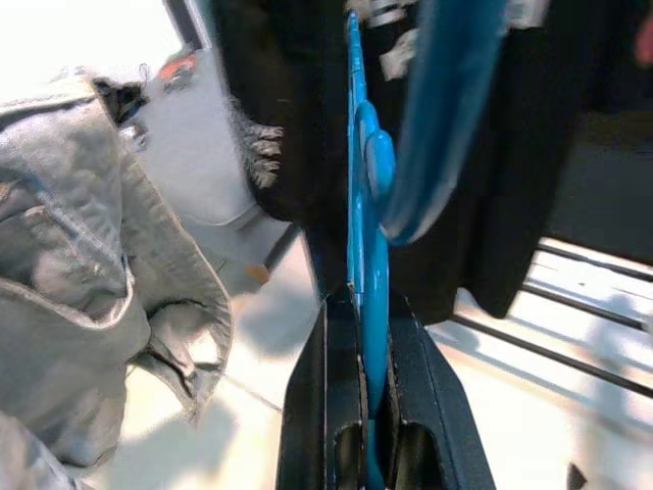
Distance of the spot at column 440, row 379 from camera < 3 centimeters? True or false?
False.

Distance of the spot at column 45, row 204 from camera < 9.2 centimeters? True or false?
False.

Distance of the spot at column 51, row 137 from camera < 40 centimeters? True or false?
True.

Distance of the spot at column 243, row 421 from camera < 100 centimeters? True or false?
True.

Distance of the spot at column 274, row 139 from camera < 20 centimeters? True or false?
False.

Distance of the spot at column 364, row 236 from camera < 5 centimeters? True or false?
False.

